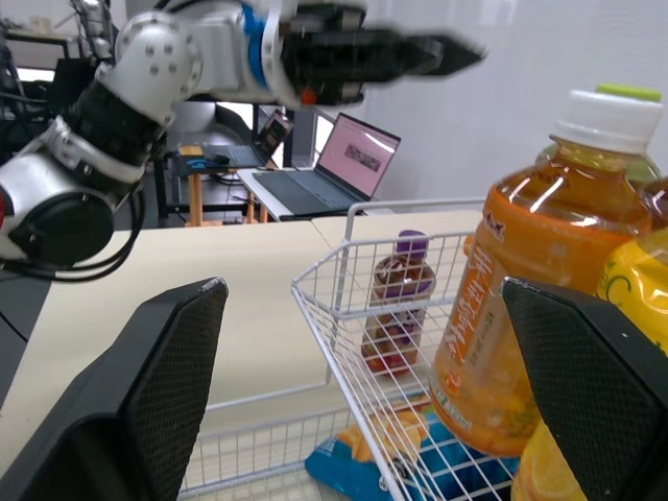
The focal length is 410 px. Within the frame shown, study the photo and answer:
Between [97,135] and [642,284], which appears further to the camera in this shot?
[97,135]

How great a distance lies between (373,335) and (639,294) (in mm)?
314

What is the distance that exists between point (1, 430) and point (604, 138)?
459 mm

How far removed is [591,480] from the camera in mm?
71

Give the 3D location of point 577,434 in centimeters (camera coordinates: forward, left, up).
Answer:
(7.4, -4.4, -3.4)

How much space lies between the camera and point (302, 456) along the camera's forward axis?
337 millimetres

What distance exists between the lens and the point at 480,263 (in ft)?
0.559

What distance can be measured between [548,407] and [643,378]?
0.027 m

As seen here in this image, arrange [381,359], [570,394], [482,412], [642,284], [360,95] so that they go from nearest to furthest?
1. [570,394]
2. [642,284]
3. [482,412]
4. [360,95]
5. [381,359]

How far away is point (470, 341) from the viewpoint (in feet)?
0.588

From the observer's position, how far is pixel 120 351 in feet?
0.214

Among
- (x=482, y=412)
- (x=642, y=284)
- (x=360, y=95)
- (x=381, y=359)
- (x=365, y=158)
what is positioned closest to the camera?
(x=642, y=284)

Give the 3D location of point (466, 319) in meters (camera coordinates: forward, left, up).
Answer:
(0.181, -0.058, -0.030)

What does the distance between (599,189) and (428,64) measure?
12.2cm

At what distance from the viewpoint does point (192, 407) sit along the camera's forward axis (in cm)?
7.8

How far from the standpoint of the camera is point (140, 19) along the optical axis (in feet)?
0.877

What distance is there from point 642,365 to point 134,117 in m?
0.301

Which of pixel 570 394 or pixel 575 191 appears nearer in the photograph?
pixel 570 394

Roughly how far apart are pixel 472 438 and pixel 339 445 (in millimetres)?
136

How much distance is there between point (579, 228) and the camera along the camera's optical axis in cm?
13.8

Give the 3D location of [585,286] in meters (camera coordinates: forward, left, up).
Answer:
(0.144, -0.088, -0.012)

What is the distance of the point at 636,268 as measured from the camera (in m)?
0.114

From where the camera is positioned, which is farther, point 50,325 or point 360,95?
point 50,325
